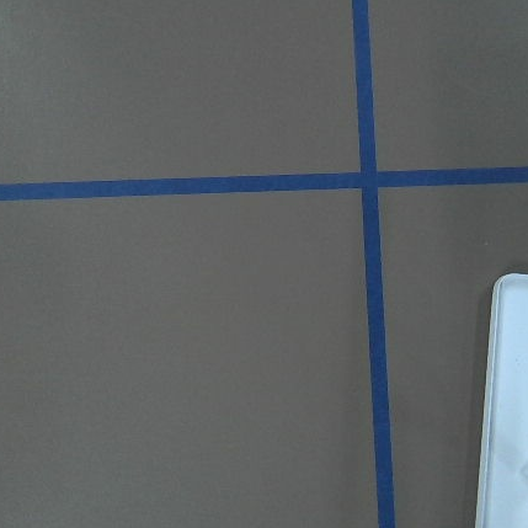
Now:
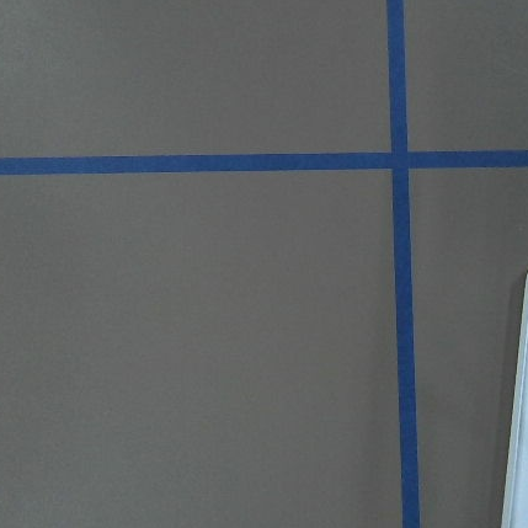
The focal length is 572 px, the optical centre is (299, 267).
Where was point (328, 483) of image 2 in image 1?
[305, 494]
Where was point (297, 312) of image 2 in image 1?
[272, 328]
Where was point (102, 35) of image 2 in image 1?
[80, 64]
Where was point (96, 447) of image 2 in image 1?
[79, 464]
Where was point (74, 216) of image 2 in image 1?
[55, 239]
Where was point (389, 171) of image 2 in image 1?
[359, 191]
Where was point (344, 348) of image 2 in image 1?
[318, 363]
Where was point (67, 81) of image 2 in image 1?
[46, 110]
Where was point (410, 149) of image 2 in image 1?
[379, 169]
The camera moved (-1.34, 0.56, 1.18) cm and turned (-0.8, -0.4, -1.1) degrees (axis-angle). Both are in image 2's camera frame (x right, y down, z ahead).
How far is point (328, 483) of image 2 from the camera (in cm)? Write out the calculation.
In image 1: (305, 494)
Lens distortion: small
Corrected for the turn = (305, 494) rotated by (0.8, 0.4, 1.1) degrees = (305, 485)
Parallax in x = 305 - 328 = -23 px
Pixels from centre = 305 - 299 = 6 px
Depth = (focal length × move right - pixels from centre × move ahead) / parallax = (572 × (-1.34) - 6 × 1.18) / (-23) = (-766.48 - 7.08) / (-23) = -773.56 / (-23) = 33.6 cm
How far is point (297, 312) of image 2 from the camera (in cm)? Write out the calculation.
In image 1: (272, 328)
Lens distortion: small
Corrected for the turn = (272, 328) rotated by (0.8, 0.4, 1.1) degrees = (275, 319)
Parallax in x = 275 - 297 = -22 px
Pixels from centre = 275 - 299 = -24 px
Depth = (focal length × move right - pixels from centre × move ahead) / parallax = (572 × (-1.34) - (-24) × 1.18) / (-22) = (-766.48 - (-28.32)) / (-22) = -738.16 / (-22) = 33.6 cm
